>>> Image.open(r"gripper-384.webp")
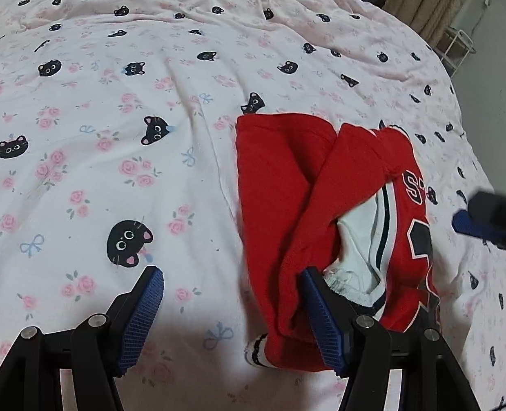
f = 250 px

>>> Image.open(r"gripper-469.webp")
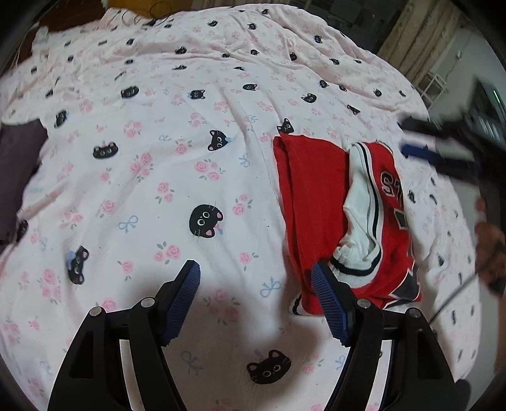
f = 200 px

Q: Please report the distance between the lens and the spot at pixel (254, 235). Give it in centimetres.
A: 16.5 centimeters
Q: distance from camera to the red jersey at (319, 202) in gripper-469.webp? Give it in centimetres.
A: 17.7 centimeters
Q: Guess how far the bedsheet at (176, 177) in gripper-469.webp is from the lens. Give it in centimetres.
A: 17.2 centimeters
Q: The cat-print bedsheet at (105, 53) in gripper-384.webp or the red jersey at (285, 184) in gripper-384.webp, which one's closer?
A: the red jersey
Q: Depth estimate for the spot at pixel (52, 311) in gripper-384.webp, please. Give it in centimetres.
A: 9.6 centimeters
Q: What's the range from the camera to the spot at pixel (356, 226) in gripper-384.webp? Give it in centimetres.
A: 15.7 centimeters
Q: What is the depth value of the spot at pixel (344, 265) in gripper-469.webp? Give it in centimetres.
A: 13.0 centimeters
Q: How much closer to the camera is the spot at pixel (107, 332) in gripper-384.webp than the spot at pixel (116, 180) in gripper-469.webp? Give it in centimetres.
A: 8.5 centimeters
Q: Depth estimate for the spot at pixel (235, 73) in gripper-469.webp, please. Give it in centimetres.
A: 33.3 centimeters
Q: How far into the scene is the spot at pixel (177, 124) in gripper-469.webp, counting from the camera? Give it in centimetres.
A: 21.1 centimeters
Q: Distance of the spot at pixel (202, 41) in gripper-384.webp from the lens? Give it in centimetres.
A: 33.3 centimeters
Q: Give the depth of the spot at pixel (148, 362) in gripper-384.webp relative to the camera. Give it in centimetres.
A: 10.4 centimeters
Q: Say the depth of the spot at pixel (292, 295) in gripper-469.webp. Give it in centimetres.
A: 14.7 centimeters
